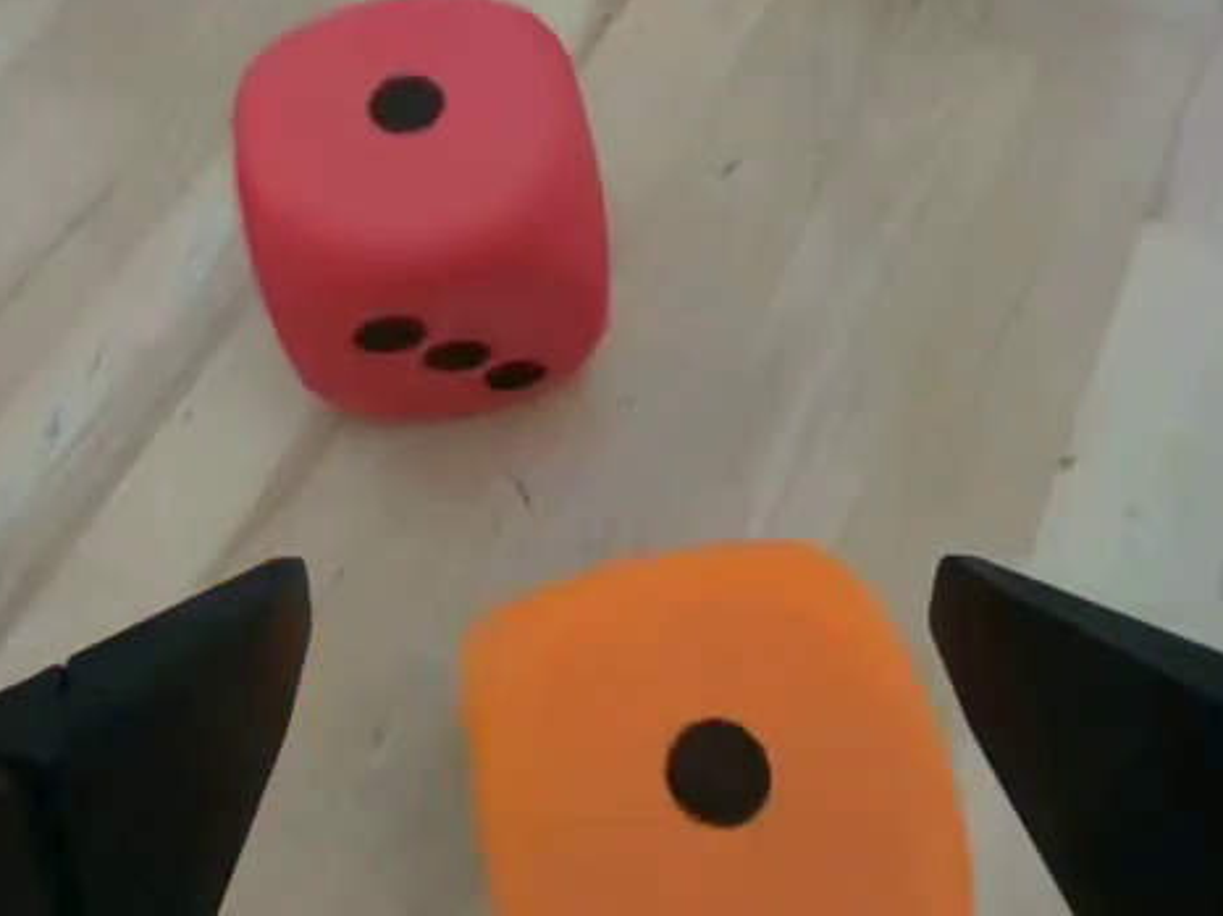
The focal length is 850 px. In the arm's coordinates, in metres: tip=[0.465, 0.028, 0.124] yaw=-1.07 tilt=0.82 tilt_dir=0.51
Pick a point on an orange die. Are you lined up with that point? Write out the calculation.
Orange die: pixel (704, 733)
Going straight down, the gripper lands at: (603, 665)
Gap right in the picture: about 0.017 m
Gap up in the picture: about -0.011 m
Picture right, in the arm's axes = (cos(yaw), sin(yaw)) = (cos(-1.07), sin(-1.07)) = (0.480, -0.877)
Picture up, in the arm's axes = (-sin(yaw), cos(yaw)) = (0.877, 0.480)
Move = gap right * picture right + gap up * picture up = 0.017 * (0.480, -0.877) + (-0.011) * (0.877, 0.480) = (-0.001, -0.020) m
Goal = tip + move = (0.465, 0.028) + (-0.001, -0.020) = (0.464, 0.008) m
Length of the move = sqrt((-0.001)^2 + (-0.020)^2) = 0.02002 m
Lined up (within 0.02 m)? 0.02002 >= 0.02, so no
